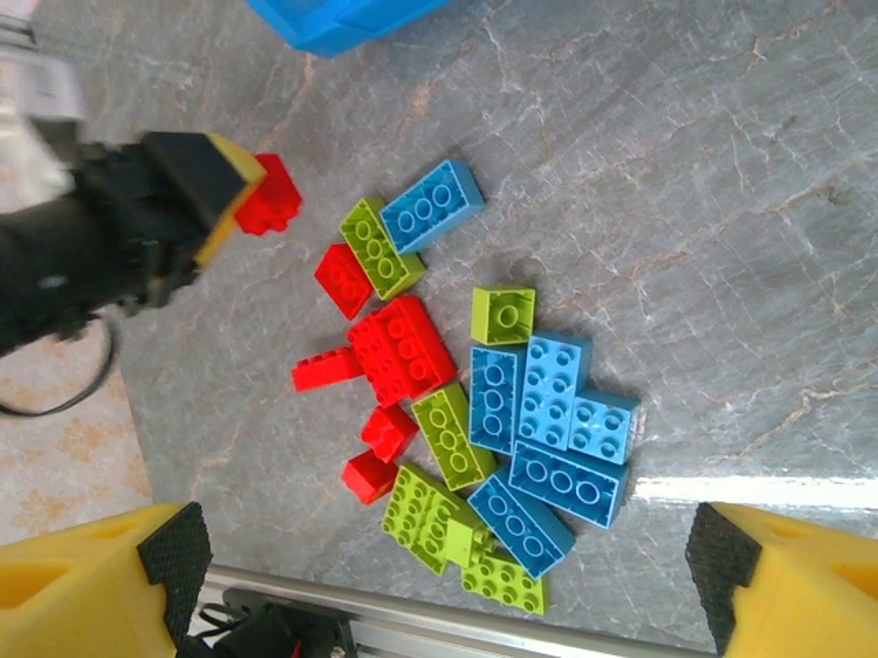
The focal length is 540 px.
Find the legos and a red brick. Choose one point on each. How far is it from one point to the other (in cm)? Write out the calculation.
Legos: at (480, 411), depth ≈ 34.2 cm
Red brick: at (270, 195), depth ≈ 33.4 cm
Offset across the image ≈ 18.9 cm
Depth offset = 34.2 - 33.4 = 0.8 cm
Straight-line distance = sqrt(offset across the image^2 + depth offset^2) = sqrt(18.9^2 + 0.8^2) = 18.9 cm
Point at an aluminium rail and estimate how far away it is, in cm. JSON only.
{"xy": [412, 624], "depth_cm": 43.6}
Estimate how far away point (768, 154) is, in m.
0.244
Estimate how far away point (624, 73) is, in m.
0.275
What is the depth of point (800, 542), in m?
0.074
